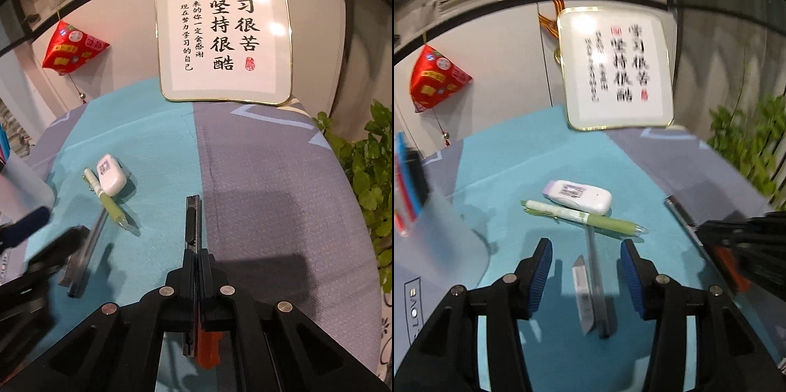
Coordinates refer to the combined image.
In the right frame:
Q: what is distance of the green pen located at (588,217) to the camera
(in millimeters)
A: It's roughly 165mm from the lens.
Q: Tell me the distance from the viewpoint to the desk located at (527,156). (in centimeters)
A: The camera is 26.0cm from the desk located at (527,156).
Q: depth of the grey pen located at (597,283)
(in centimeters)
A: The depth is 13.5cm.
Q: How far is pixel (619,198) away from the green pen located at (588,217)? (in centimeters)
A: approx 5.1cm
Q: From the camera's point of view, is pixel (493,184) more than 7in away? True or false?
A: True.
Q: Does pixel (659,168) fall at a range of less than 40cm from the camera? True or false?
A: True.
